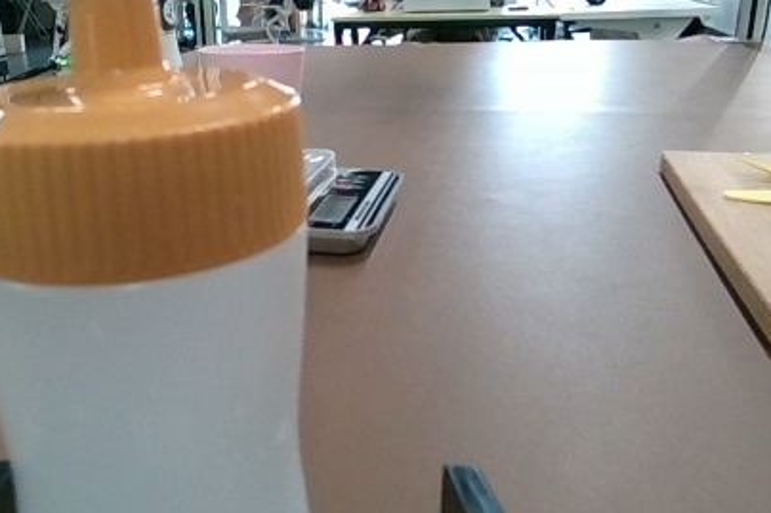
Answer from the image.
Which is nearer the gripper, the pink cup at (277, 61) or the ribbed orange nozzle cap at (121, 170)? The ribbed orange nozzle cap.
